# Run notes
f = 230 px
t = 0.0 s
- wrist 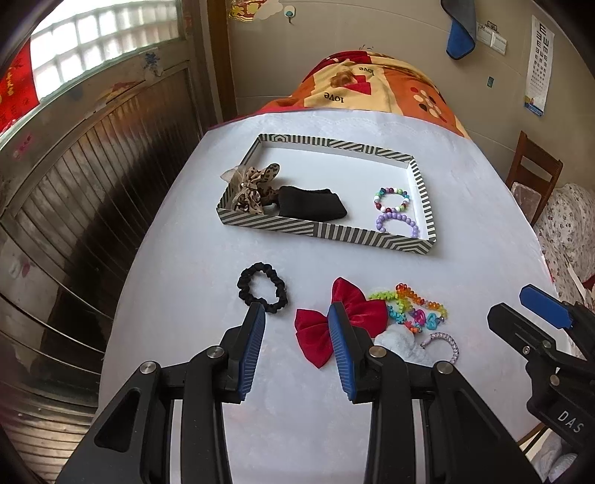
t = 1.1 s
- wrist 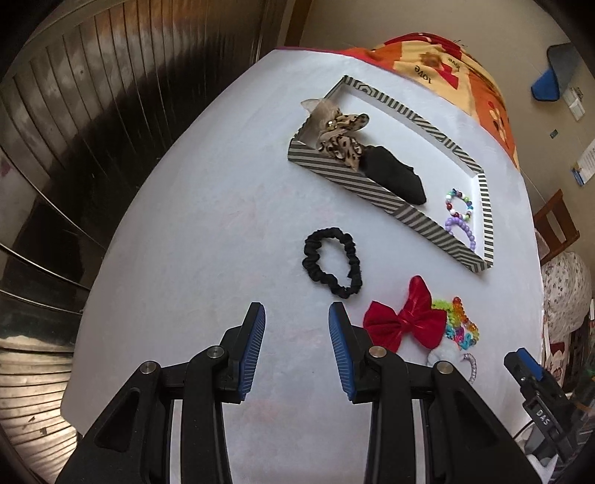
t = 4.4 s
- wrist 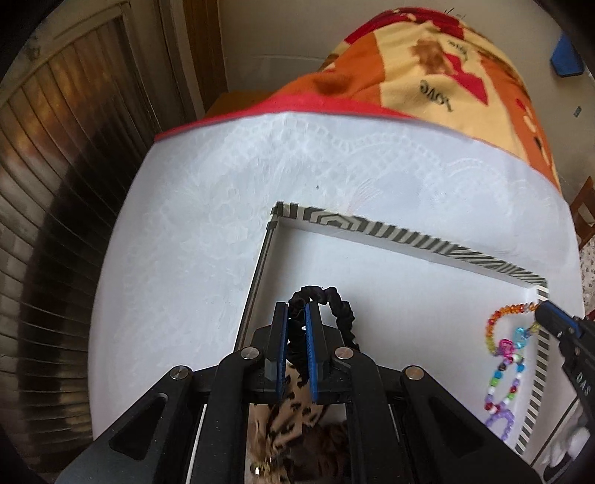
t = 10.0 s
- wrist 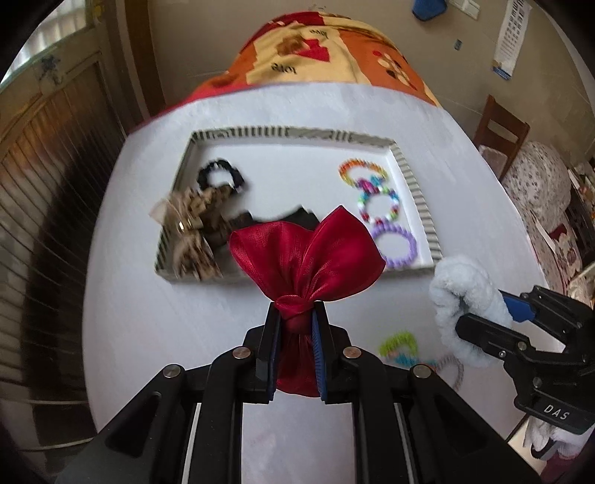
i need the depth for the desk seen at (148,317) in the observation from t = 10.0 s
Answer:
~0.211 metres.
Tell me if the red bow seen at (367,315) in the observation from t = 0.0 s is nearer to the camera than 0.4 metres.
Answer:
Yes.
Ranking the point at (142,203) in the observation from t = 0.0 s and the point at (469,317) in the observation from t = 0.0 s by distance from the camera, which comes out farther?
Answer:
The point at (142,203) in the observation from t = 0.0 s.
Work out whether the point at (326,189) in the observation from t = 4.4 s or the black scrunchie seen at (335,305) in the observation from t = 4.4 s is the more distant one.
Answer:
The point at (326,189) in the observation from t = 4.4 s.
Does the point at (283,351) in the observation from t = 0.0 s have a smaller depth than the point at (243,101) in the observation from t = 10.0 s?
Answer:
Yes.
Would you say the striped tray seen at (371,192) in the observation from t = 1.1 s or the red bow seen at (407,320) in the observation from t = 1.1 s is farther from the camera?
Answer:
The striped tray.
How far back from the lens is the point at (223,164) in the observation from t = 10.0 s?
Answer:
~0.291 metres.
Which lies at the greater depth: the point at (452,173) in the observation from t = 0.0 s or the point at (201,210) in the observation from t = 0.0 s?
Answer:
The point at (452,173) in the observation from t = 0.0 s.
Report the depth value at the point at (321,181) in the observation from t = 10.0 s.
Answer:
~0.316 metres.
